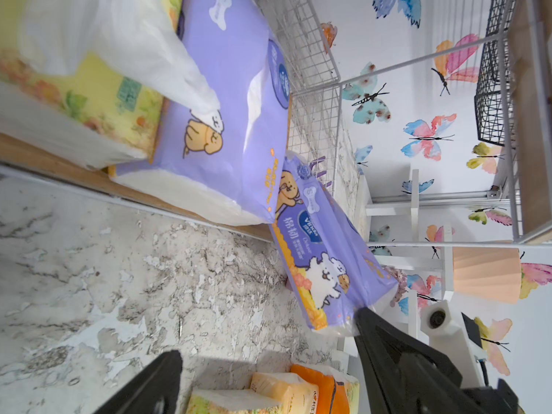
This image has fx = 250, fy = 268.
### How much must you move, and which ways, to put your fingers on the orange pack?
5.5 centimetres right, 25.9 centimetres down and 12.6 centimetres forward.

